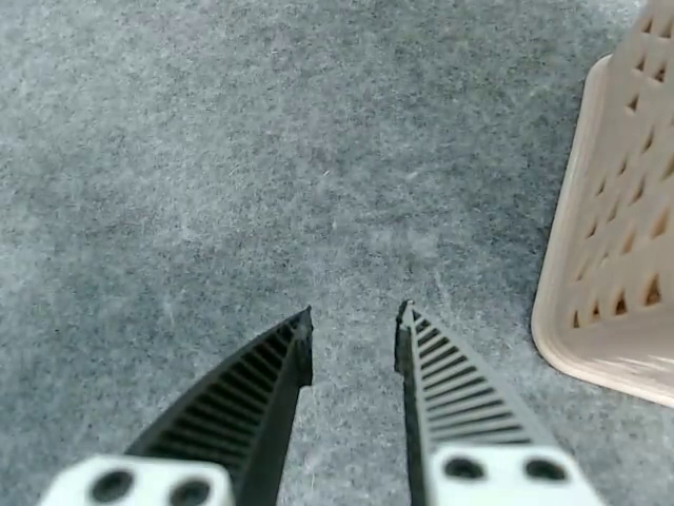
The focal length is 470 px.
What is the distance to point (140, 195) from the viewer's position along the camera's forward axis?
0.220m

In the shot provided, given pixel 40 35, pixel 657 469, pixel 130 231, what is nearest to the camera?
pixel 657 469

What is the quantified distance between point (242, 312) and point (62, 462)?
89 mm

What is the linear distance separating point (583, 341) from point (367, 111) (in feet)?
0.437

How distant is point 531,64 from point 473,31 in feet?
0.106

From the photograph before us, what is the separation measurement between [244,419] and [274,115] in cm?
16.6

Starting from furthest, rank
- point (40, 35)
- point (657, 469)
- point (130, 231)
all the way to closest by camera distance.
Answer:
point (40, 35) > point (130, 231) > point (657, 469)

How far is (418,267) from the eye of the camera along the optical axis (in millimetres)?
197

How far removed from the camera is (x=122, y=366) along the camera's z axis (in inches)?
7.70

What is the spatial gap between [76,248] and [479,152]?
185 millimetres

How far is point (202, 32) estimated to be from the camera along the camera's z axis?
24.6 cm

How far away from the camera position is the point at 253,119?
8.94 inches

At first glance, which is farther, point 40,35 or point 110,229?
point 40,35

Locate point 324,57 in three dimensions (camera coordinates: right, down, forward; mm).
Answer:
(-6, -95, 234)

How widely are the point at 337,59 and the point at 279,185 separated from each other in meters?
0.071

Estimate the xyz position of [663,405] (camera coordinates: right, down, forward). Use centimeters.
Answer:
(11.8, 5.5, 17.2)

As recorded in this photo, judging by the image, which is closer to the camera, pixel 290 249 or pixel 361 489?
pixel 361 489

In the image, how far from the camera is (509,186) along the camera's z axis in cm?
20.4

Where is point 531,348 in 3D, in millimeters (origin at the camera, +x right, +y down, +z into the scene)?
(74, 37, 183)

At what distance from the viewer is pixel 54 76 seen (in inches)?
9.72

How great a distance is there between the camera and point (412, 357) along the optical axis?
0.356 feet

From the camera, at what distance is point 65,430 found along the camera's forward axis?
190mm

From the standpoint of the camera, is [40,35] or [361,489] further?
[40,35]
